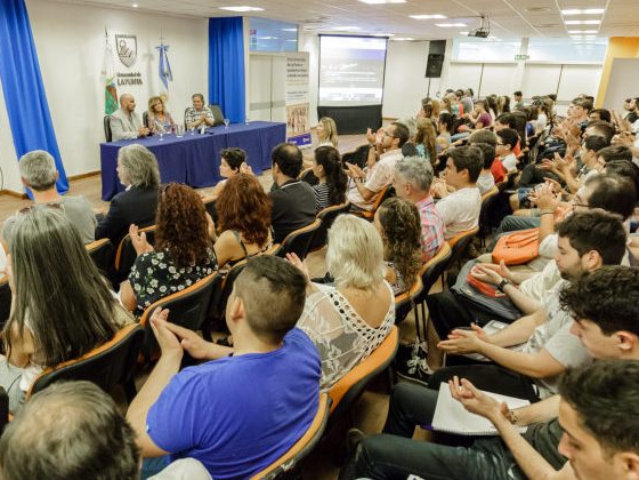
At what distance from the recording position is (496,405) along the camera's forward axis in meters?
1.53

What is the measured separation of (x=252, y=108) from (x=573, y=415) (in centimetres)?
1048

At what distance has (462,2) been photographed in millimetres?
7112

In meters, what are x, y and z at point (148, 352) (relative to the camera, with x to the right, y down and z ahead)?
(-0.91, 0.60, 2.38)

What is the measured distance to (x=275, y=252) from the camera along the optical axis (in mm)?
2683

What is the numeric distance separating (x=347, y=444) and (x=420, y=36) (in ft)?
47.8

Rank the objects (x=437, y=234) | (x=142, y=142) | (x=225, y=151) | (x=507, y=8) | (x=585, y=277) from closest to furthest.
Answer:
(x=585, y=277), (x=437, y=234), (x=225, y=151), (x=142, y=142), (x=507, y=8)

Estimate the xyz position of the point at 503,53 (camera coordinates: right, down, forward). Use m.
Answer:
(6.32, -6.44, 16.36)

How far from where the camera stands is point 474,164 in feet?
11.1

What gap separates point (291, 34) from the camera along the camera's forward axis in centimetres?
1138

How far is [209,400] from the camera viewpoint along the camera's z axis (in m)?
1.16

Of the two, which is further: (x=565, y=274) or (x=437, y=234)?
(x=437, y=234)

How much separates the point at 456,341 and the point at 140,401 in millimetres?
1332

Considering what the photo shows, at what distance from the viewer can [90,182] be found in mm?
7309

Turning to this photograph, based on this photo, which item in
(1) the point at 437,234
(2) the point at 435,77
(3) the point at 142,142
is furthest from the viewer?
(2) the point at 435,77

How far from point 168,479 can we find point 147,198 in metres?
2.48

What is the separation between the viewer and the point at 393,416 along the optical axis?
1.97 meters

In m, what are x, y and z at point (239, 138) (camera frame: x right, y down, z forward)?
(-1.37, -1.71, 7.71)

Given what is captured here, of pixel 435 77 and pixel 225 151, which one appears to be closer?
pixel 225 151

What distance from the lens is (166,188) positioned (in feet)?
7.71

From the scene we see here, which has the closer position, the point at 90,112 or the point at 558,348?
the point at 558,348

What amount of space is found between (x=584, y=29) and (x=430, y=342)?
1085cm

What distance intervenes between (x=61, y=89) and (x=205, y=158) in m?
2.44
